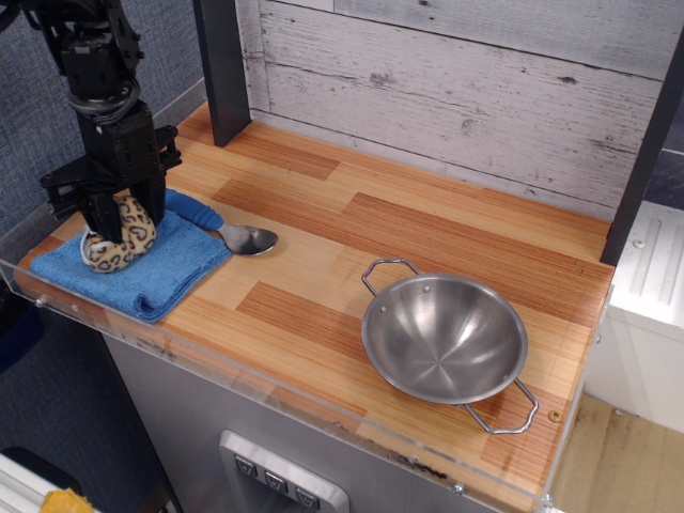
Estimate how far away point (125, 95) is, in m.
0.41
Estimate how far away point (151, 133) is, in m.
0.42
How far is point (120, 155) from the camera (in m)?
0.41
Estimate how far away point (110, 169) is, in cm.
42.5
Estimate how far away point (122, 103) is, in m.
0.41
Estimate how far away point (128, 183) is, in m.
0.42
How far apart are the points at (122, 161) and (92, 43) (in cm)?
7.2
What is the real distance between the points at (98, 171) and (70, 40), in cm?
8.3
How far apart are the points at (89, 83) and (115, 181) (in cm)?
6.3
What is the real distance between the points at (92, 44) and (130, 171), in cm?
7.9
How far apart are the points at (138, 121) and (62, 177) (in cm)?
6.6
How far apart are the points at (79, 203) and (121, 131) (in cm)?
7.0
